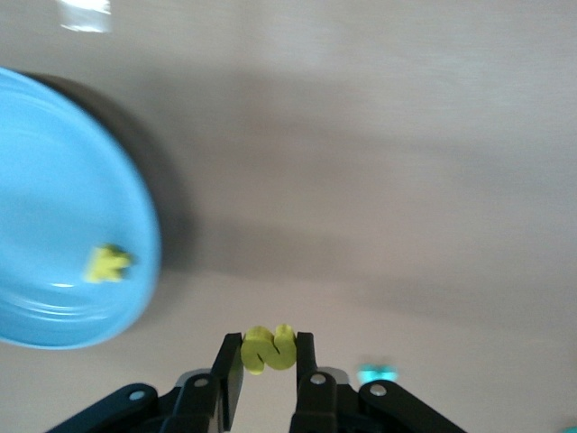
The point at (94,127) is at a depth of 0.20 metres.
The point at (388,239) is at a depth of 0.23 metres.
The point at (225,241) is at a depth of 0.24 metres.
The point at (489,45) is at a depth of 0.18 metres.
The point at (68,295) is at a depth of 0.27 metres.
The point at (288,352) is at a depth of 0.15 metres.
